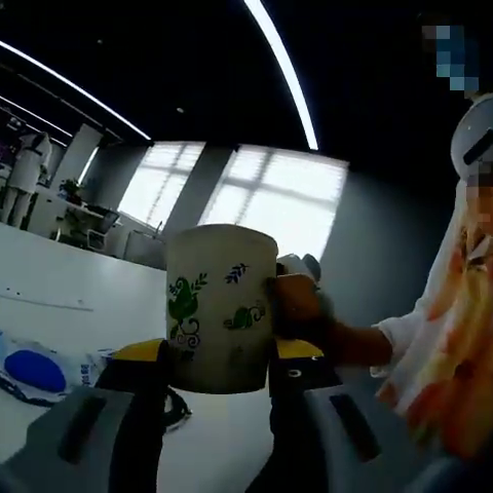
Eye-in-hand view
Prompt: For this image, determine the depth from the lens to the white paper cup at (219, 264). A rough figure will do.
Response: 4in

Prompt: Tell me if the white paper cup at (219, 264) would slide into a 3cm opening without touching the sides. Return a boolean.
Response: false

